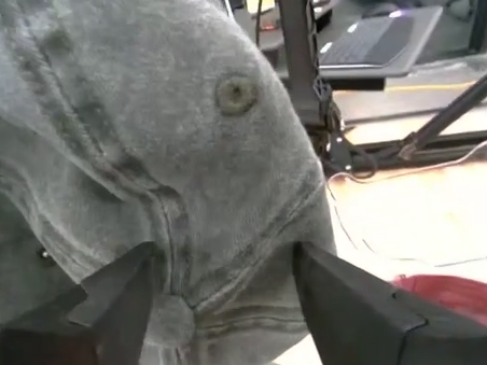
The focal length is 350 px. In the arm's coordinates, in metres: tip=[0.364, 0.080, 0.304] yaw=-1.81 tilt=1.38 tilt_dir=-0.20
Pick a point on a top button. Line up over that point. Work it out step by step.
Top button: at (237, 94)
Going straight down, the gripper lands at: (228, 257)
Error right in the image ≈ 0.011 m
Error up in the image ≈ 0.009 m
Image right, in the arm's axes = (cos(yaw), sin(yaw)) = (cos(-1.81), sin(-1.81)) = (-0.237, -0.972)
Image up, in the arm's axes = (-sin(yaw), cos(yaw)) = (0.972, -0.237)
Move = error right × image right + error up × image up = 0.011 × (-0.237, -0.972) + 0.009 × (0.972, -0.237) = (0.006, -0.013) m
New position = tip + move = (0.364, 0.080) + (0.006, -0.013) = (0.370, 0.067) m
Distance to move = √(0.006² + (-0.013)²) = 0.014 m
Already lined up (within 0.02 m)? 0.014 < 0.02, so yes
